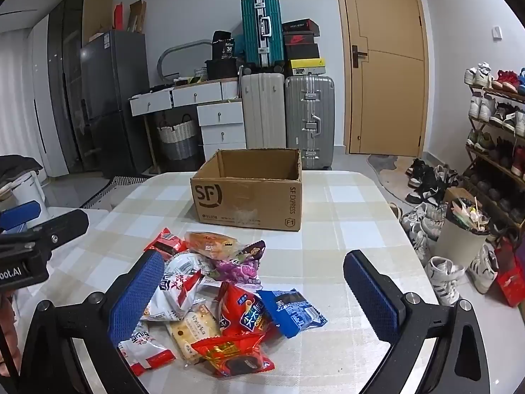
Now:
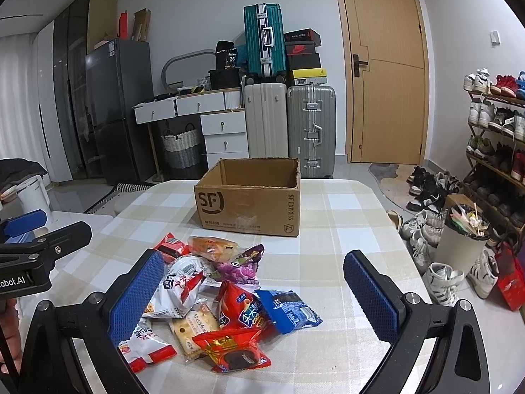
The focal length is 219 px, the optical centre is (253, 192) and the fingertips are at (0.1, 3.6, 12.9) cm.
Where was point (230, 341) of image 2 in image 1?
[232, 347]
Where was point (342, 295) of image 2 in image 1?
[347, 292]
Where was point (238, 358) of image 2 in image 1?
[240, 363]
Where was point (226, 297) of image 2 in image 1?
[227, 298]
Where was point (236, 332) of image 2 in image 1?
[237, 337]
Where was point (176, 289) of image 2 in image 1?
[172, 291]
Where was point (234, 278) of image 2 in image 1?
[235, 277]
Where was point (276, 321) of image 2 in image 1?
[279, 324]
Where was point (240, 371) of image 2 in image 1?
[242, 375]
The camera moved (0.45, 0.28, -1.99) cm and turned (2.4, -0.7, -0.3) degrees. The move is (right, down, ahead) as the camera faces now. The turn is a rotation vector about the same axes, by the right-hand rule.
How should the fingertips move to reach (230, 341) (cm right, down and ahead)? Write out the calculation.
In image 1: (232, 347)
Lens distortion: too large to triangulate
Estimated depth ≈ 18.0 cm
Right of the camera ≈ -2.3 cm
Down from the camera ≈ 14.8 cm
From the fingertips = (right, down, depth) − fingertips = (-2.3, 14.8, 18.0) − (0.1, 3.6, 12.9) = (-2.4, 11.2, 5.1) cm
Between the fingers? no
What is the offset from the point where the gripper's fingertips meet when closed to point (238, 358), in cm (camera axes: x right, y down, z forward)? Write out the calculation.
In image 1: (240, 363)
Lens distortion: too large to triangulate
Estimated depth ≈ 17.9 cm
Right of the camera ≈ -1.6 cm
Down from the camera ≈ 17.3 cm
From the fingertips = (right, down, depth) − fingertips = (-1.6, 17.3, 17.9) − (0.1, 3.6, 12.9) = (-1.7, 13.7, 5.0) cm
Between the fingers? no
